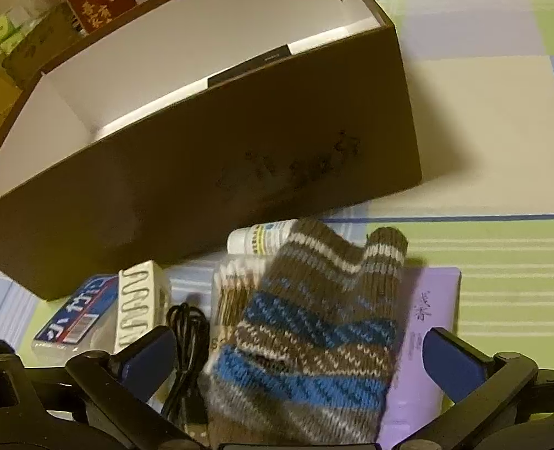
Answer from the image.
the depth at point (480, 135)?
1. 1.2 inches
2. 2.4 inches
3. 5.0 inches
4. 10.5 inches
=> 4. 10.5 inches
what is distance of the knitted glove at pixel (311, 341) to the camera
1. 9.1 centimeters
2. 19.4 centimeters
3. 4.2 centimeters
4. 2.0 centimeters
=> 2. 19.4 centimeters
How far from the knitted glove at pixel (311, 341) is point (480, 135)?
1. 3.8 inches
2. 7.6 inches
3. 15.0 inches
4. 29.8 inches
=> 2. 7.6 inches
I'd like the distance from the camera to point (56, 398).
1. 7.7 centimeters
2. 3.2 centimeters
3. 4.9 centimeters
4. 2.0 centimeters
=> 1. 7.7 centimeters
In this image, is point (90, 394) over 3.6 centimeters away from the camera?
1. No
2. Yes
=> 2. Yes
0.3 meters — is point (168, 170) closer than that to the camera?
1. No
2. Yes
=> 2. Yes
